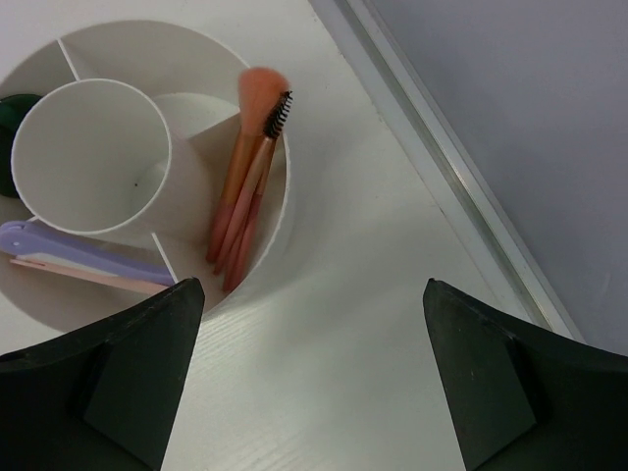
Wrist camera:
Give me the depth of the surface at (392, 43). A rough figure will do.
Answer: The surface at (392, 43) is at a depth of 30 centimetres.
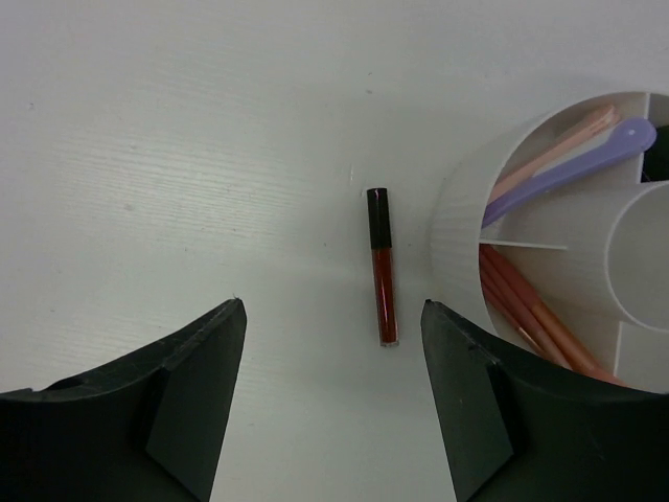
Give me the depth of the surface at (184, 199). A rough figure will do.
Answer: The surface at (184, 199) is at a depth of 26 centimetres.
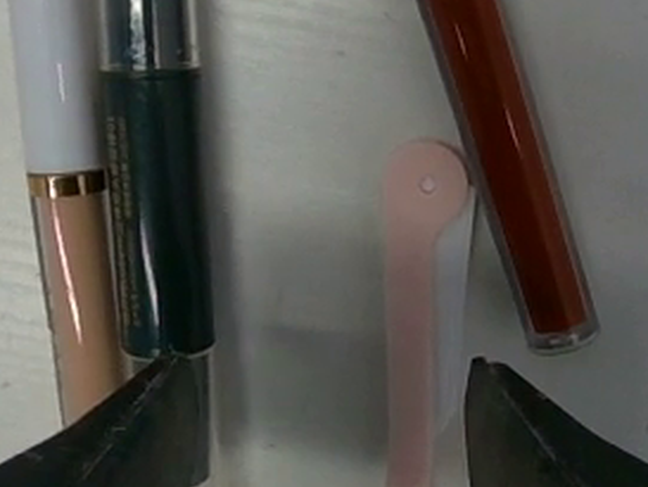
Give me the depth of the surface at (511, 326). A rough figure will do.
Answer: The surface at (511, 326) is at a depth of 17 centimetres.
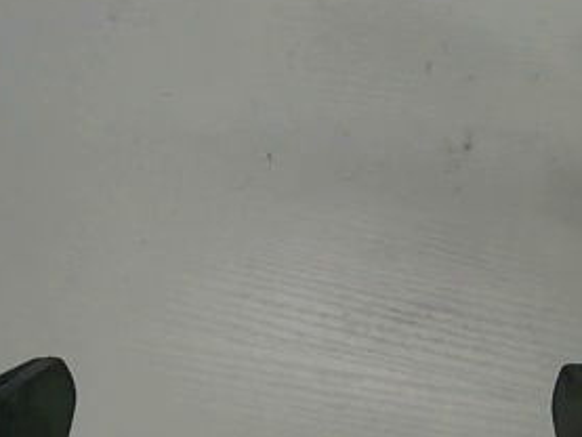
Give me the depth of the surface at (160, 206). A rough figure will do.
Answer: The surface at (160, 206) is at a depth of 40 centimetres.
